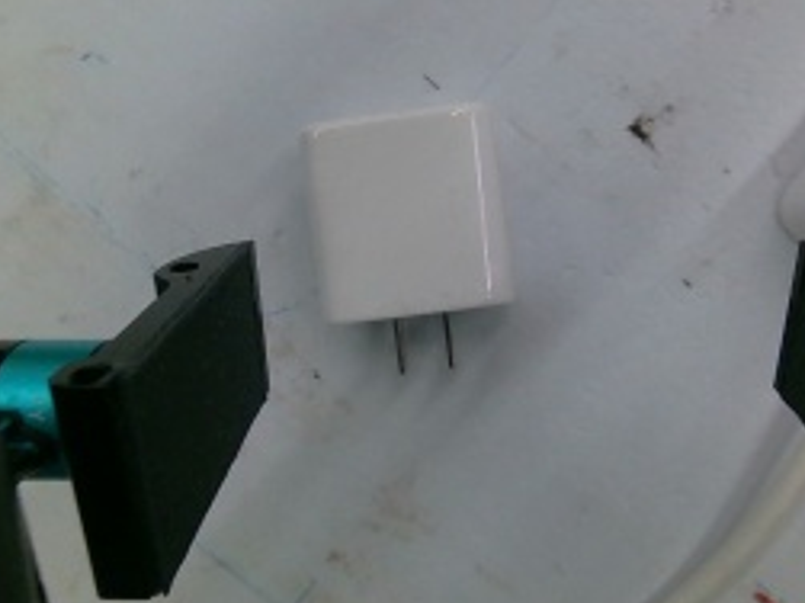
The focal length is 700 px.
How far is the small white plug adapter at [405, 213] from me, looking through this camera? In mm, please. 163 mm
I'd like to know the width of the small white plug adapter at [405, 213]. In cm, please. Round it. 4 cm
